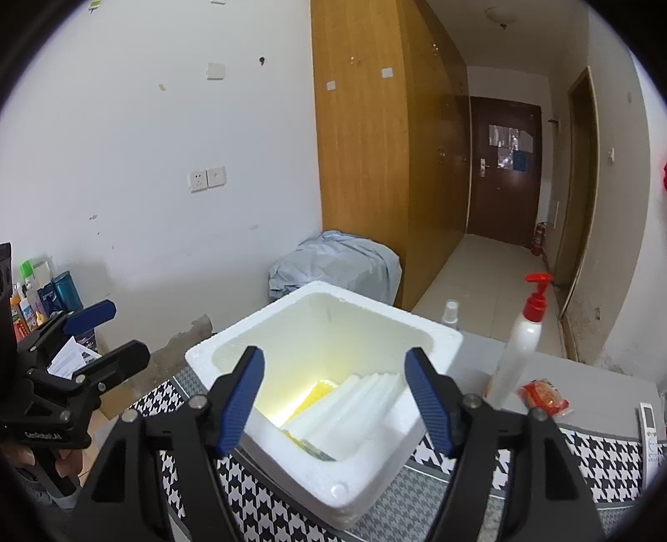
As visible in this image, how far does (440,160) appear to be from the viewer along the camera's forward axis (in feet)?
5.337

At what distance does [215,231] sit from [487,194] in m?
3.399

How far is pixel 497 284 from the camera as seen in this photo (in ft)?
6.703

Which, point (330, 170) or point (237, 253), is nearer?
point (237, 253)

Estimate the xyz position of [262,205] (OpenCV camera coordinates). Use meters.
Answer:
(-0.364, -0.402, 1.234)

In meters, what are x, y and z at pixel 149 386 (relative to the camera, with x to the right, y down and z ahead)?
(-0.856, 0.479, 0.890)

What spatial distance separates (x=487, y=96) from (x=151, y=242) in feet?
12.878

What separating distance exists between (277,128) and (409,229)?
907 millimetres

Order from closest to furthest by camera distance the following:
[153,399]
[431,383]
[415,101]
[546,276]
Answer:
[431,383]
[546,276]
[153,399]
[415,101]

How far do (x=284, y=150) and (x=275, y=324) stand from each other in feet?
4.145

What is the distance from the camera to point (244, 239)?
1.203 metres

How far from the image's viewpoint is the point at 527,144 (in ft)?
7.367

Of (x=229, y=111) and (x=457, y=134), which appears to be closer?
(x=229, y=111)

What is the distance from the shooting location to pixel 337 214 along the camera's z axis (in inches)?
61.56

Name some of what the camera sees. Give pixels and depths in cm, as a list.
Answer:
- foam box [334, 421]: 20.4 cm

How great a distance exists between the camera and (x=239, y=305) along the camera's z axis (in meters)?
1.277

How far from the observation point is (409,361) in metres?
0.110

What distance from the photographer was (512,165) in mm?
2513
